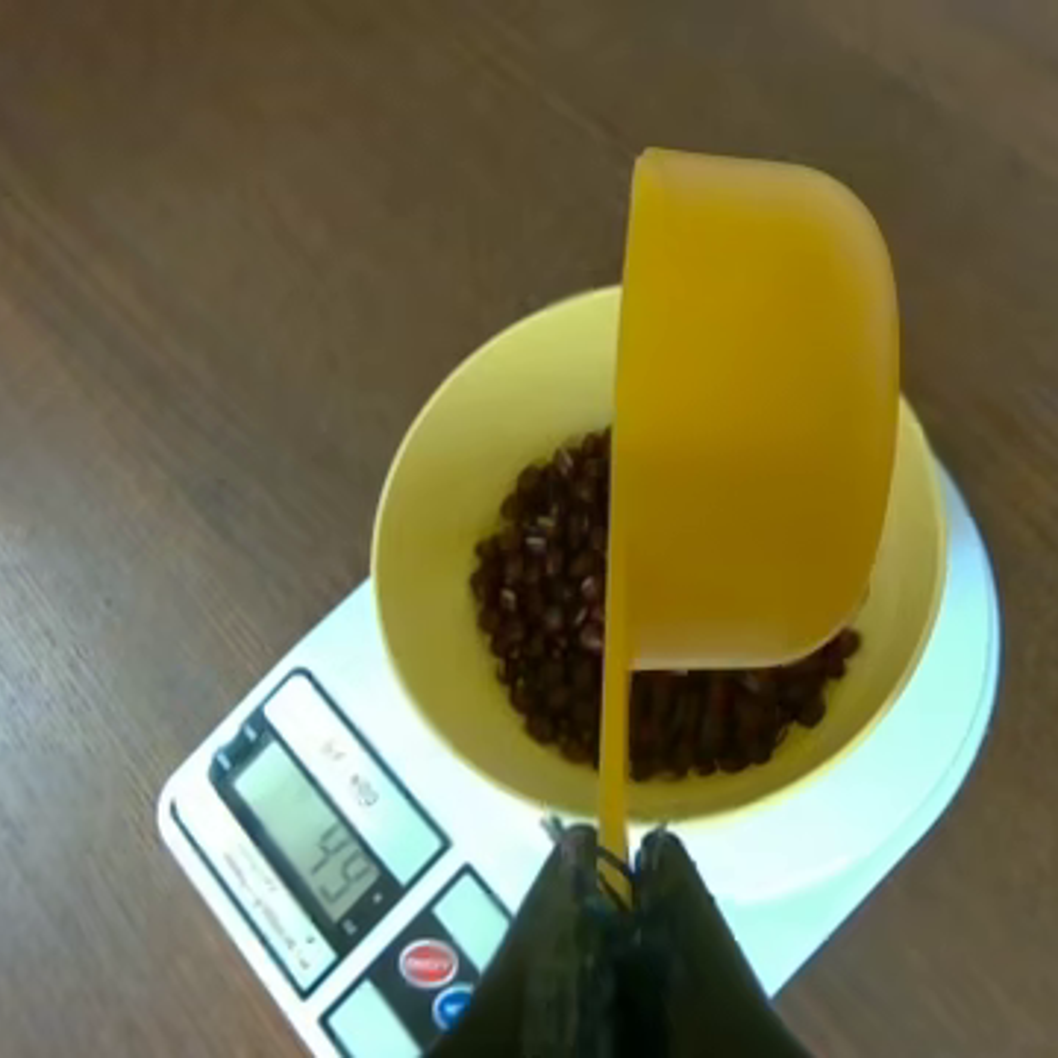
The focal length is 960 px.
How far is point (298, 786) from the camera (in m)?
0.26
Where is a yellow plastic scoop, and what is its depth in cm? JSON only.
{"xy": [753, 362], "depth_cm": 9.4}
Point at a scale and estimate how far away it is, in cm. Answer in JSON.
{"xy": [357, 853], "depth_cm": 24.9}
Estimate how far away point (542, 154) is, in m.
0.35
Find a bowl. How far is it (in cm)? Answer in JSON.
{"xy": [527, 395], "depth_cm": 23.2}
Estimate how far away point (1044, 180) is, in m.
0.31
